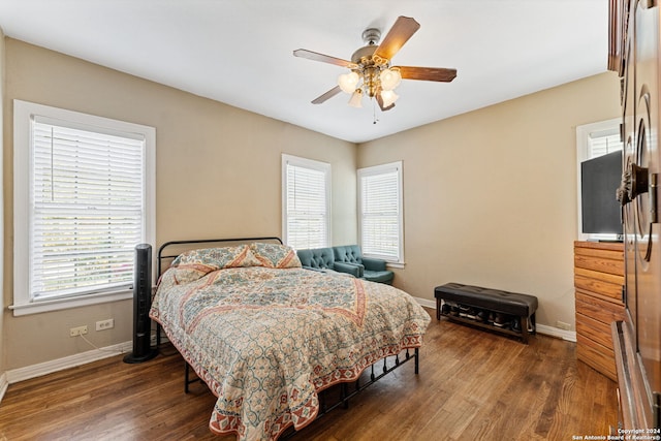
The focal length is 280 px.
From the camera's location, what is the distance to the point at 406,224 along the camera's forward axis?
485cm

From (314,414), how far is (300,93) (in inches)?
129

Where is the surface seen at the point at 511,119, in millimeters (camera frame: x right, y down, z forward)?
(2338, -1306, 3672)

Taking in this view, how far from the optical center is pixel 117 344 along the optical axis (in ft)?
9.75

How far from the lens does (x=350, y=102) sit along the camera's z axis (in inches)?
100

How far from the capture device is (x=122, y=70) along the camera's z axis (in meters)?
2.99

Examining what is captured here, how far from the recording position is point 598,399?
2152mm

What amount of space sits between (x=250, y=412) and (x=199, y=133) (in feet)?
10.6

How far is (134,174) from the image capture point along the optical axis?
122 inches

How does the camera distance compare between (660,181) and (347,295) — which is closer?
(660,181)

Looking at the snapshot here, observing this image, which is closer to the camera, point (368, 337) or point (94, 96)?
point (368, 337)

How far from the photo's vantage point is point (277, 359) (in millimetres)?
1552

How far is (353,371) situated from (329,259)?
2.81 meters

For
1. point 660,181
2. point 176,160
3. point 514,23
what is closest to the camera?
point 660,181

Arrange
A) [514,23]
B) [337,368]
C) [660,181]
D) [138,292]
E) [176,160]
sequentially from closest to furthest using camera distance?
[660,181]
[337,368]
[514,23]
[138,292]
[176,160]

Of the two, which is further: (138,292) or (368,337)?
(138,292)

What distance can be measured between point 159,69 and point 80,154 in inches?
45.4

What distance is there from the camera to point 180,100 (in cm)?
343

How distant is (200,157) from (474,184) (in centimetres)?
371

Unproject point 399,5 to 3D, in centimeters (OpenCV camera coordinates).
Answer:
(50, -158, 209)

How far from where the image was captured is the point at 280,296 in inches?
95.0

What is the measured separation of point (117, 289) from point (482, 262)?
444 centimetres

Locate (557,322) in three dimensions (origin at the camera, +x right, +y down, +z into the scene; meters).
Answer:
(2.64, 1.19, 3.31)
